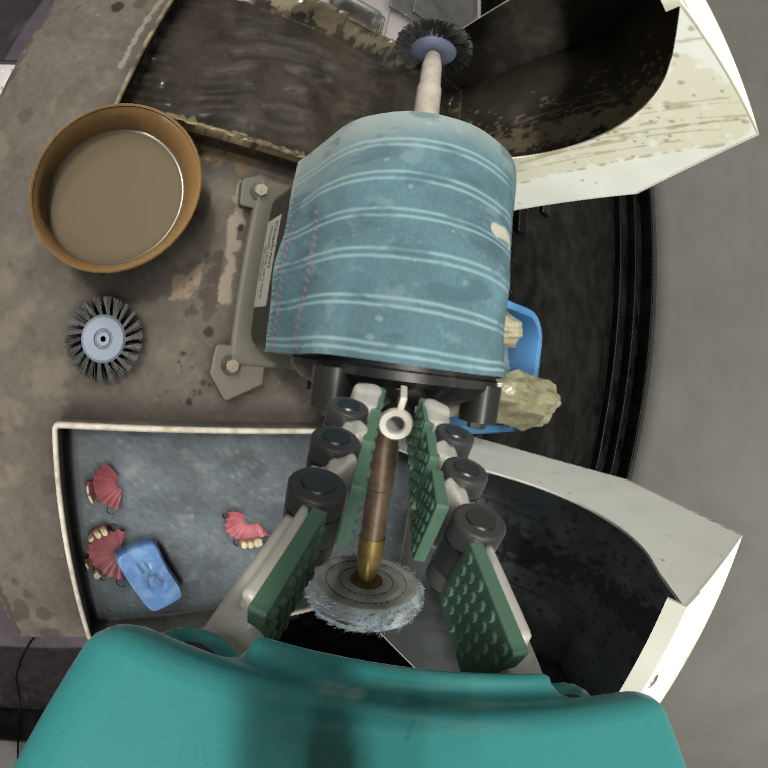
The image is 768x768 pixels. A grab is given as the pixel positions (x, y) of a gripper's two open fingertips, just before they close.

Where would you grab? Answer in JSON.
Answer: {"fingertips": [[118, 594], [163, 527]]}

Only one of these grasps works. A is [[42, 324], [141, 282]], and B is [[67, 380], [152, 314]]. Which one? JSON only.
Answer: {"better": "B", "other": "slips"}

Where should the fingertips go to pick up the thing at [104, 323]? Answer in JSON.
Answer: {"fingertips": [[56, 360], [151, 315]]}

